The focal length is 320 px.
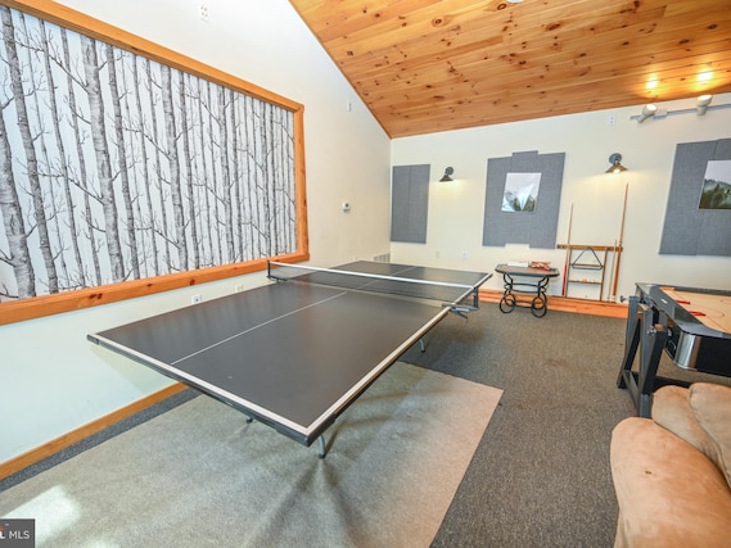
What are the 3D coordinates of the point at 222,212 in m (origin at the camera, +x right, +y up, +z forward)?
(-1.20, 0.52, 2.62)

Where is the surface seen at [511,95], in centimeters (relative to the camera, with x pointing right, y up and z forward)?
(170, 208, 375)

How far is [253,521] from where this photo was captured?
1332 millimetres

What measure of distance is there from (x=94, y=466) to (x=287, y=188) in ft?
8.36

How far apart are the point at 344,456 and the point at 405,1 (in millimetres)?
3622

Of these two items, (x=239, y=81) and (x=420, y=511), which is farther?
(x=239, y=81)

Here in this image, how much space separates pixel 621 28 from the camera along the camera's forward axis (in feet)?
8.91

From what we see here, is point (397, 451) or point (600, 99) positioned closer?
point (397, 451)

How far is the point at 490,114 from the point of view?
421 cm

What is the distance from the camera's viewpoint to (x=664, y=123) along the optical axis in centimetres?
362

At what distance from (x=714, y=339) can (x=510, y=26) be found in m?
2.85

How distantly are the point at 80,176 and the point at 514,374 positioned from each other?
3268 millimetres

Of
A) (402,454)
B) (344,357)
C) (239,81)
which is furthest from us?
(239,81)

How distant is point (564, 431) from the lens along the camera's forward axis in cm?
189

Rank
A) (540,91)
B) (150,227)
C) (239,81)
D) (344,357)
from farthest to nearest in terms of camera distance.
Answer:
(540,91), (239,81), (150,227), (344,357)

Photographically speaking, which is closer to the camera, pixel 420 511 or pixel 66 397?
pixel 420 511

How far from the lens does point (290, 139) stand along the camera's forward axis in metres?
3.20

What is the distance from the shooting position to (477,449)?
5.76ft

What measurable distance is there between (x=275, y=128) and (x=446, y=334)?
8.82 feet

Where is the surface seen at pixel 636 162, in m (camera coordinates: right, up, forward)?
(3.16, 1.31, 3.80)

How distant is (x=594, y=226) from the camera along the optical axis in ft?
13.5

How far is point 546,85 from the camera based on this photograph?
3.51 meters

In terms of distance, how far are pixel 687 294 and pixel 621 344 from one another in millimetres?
1181
